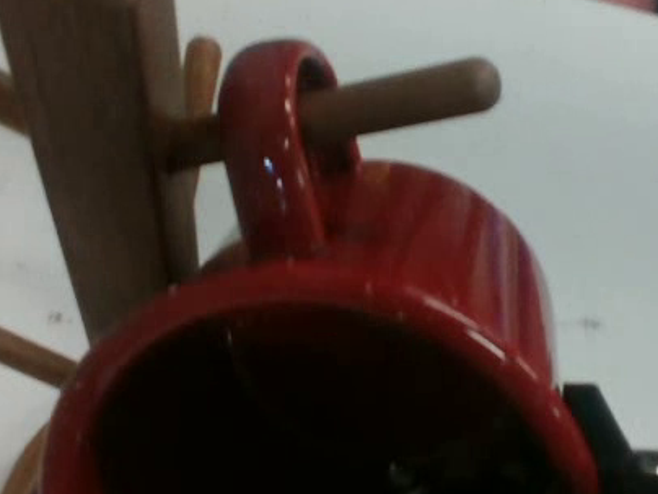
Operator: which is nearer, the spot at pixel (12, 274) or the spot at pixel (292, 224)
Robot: the spot at pixel (292, 224)
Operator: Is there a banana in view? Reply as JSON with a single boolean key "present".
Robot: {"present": false}
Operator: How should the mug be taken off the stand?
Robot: Grip it gently and slide the handle off the peg's free end.
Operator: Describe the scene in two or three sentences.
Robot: A shiny red mug hangs by its handle from a peg on a wooden stand, with its dark opening facing the camera. Other wooden pegs stick out from the post, and the surface behind is pale. A dark object, probably part of the gripper, shows at the lower right edge.
